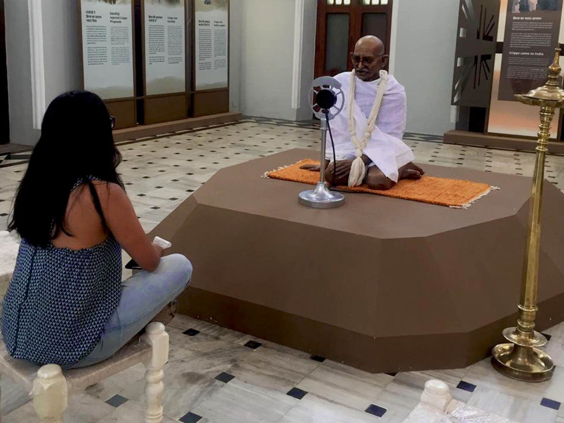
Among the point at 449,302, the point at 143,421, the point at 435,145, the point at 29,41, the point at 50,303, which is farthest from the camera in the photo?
the point at 435,145

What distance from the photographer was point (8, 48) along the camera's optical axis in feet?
31.4

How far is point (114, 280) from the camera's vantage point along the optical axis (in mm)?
2495

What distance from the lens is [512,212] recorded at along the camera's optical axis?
4039 mm

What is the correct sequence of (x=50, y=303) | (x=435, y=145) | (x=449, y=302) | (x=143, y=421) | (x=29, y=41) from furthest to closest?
(x=435, y=145), (x=29, y=41), (x=449, y=302), (x=143, y=421), (x=50, y=303)

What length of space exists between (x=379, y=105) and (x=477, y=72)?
7.06 meters

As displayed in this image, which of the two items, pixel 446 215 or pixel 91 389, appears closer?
pixel 91 389

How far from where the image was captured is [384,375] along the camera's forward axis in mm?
3279

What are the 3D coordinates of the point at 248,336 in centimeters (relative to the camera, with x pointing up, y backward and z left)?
(-68, -369, 18)

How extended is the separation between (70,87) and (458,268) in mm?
8021

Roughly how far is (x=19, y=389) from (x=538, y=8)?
32.0ft

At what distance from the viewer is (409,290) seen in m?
3.38

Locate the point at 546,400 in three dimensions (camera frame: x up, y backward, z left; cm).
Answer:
(-85, -308, -119)

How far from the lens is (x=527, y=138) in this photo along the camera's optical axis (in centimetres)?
1093

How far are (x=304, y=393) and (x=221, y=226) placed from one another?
122 cm

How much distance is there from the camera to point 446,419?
214 cm

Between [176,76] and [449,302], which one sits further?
[176,76]

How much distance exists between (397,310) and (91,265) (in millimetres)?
1577

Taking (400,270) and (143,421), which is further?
(400,270)

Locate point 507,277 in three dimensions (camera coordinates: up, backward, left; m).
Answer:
(-0.35, -3.70, -1.22)

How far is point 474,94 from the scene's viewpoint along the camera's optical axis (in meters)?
11.0

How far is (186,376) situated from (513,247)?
6.42 feet

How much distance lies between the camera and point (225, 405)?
2.96m
